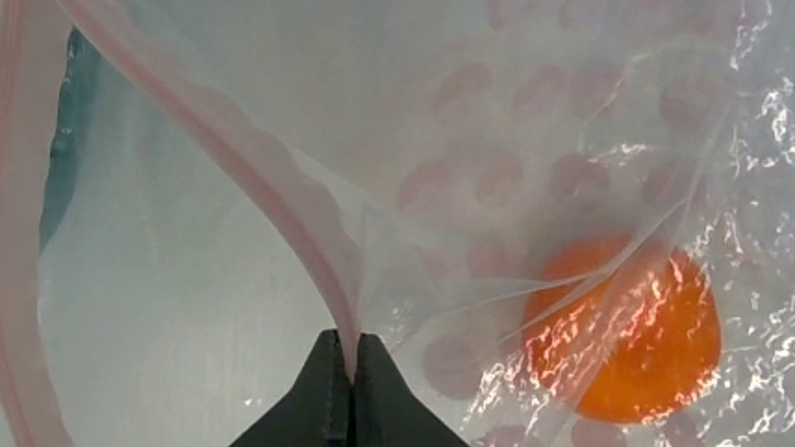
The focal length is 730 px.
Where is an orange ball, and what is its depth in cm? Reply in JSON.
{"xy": [638, 340], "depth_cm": 29.2}
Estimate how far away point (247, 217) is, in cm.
33.4
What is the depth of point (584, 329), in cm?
30.1
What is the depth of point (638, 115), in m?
0.308
